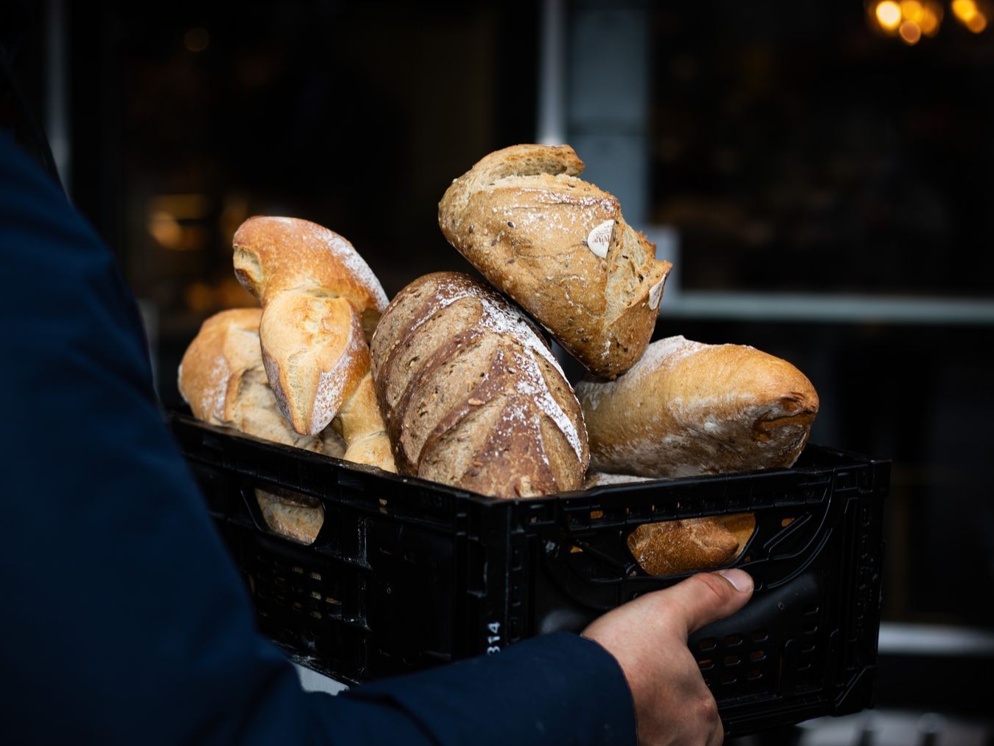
Prompt: Say the depth of the black plastic crate. (Unit: cm) Tell me briefly.
Response: Depth: 87.4 cm.

